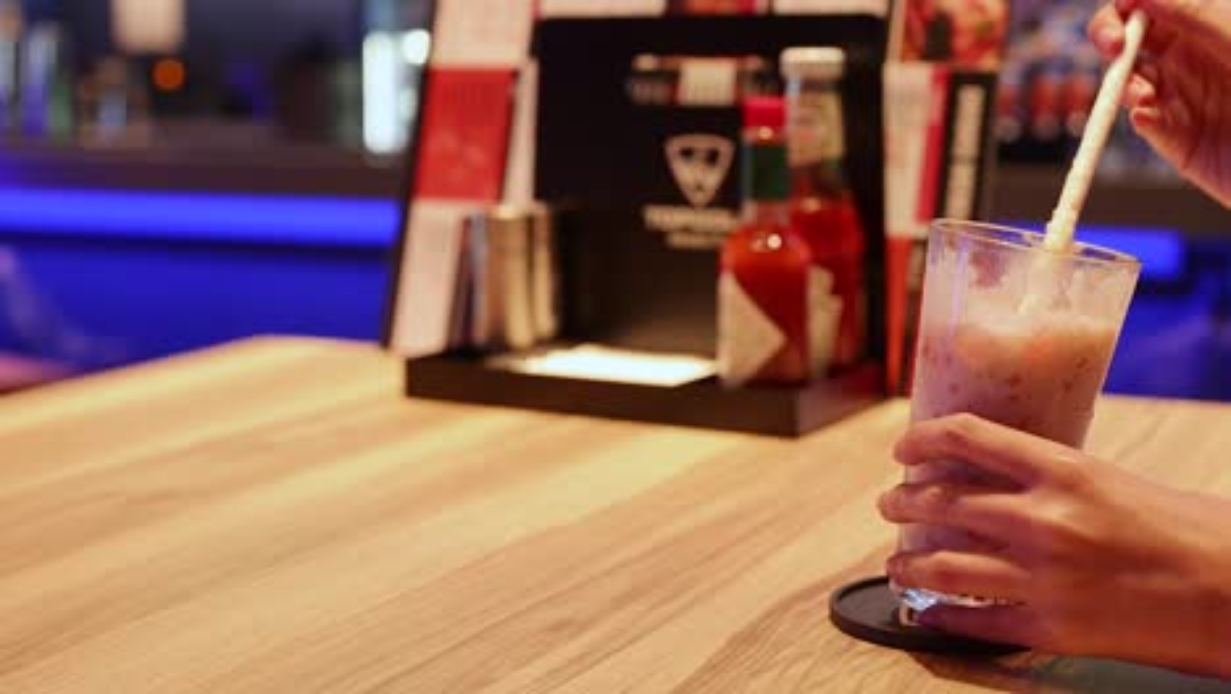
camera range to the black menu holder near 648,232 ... 154.8 centimeters
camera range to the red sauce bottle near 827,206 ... 142.2 centimeters
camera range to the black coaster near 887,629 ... 98.7 centimeters
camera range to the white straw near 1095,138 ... 101.0 centimeters
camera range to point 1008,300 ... 97.1 centimeters
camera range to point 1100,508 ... 91.4 centimeters
